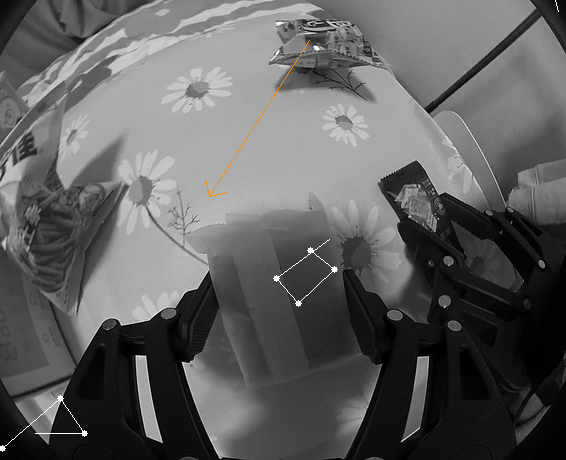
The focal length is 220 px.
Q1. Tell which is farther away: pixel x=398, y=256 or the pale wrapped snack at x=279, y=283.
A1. Pixel x=398, y=256

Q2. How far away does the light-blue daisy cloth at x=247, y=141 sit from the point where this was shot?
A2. Approximately 14.8cm

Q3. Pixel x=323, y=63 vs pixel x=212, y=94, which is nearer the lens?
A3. Pixel x=323, y=63

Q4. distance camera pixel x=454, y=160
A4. Approximately 14.3cm

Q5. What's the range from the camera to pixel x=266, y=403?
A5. Approximately 10.4cm

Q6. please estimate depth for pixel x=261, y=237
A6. Approximately 9.9cm

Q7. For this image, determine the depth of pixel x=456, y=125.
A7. Approximately 12.8cm

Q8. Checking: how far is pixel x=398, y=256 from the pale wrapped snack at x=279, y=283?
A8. Approximately 8.9cm

